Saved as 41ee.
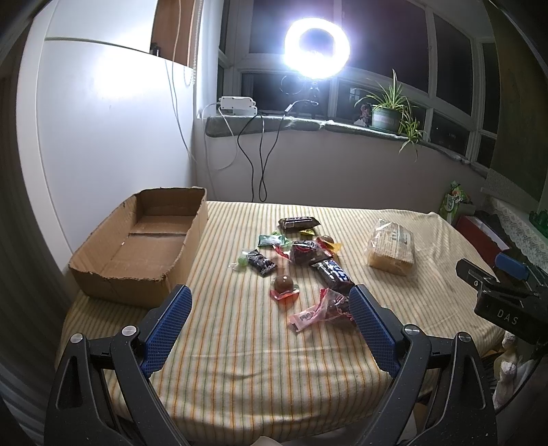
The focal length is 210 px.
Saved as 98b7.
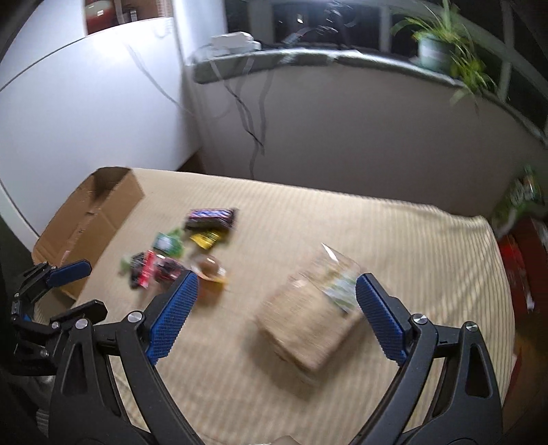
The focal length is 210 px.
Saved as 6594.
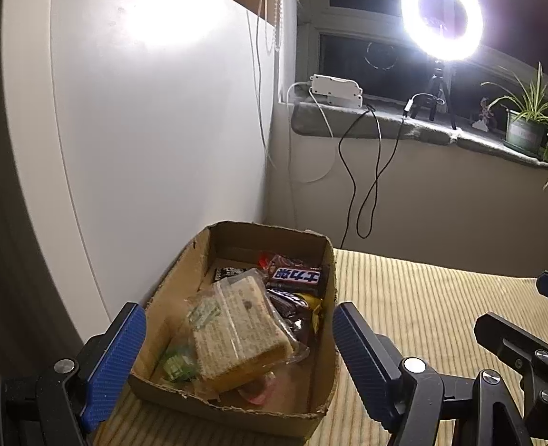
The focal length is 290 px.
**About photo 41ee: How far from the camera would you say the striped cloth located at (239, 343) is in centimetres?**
The range from the camera to the striped cloth located at (239, 343) is 20 cm.

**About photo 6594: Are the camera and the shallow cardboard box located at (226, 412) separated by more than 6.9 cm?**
yes

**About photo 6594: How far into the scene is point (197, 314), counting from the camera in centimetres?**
Point (197, 314) lies at roughly 25 cm from the camera.

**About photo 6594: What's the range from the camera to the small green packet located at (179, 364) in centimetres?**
Measured from the camera, the small green packet located at (179, 364) is 23 cm away.

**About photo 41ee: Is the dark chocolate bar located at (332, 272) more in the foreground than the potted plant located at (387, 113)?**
yes

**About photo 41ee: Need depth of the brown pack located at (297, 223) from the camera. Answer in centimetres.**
The distance between the lens and the brown pack located at (297, 223) is 39 cm.

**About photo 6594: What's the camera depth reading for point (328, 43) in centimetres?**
The estimated depth of point (328, 43) from the camera is 128 cm.

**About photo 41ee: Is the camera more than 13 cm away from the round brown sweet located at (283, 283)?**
yes

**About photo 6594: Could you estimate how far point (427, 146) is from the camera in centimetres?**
Point (427, 146) lies at roughly 65 cm from the camera.

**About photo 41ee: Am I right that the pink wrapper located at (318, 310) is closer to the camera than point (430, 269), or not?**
yes

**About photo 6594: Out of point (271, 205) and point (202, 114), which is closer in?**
Of point (271, 205) and point (202, 114), the lower depth value goes to point (202, 114).

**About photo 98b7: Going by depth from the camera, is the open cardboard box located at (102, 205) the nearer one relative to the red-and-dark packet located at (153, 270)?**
no

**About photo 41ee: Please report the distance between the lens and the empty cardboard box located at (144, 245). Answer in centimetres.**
The distance between the lens and the empty cardboard box located at (144, 245) is 33 cm.

